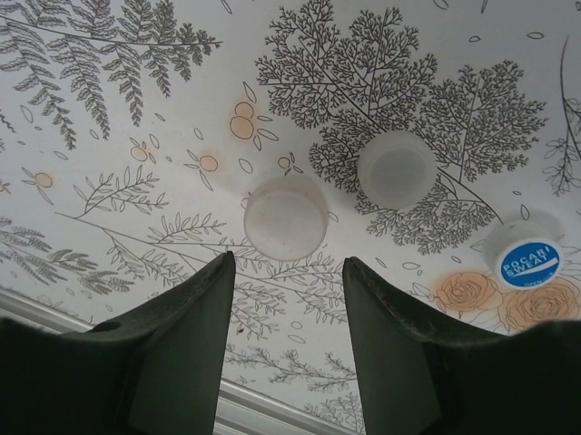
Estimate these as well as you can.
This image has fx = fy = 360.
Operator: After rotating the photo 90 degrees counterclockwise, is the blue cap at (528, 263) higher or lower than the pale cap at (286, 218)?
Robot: higher
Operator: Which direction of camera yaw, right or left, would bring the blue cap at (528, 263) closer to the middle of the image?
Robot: right
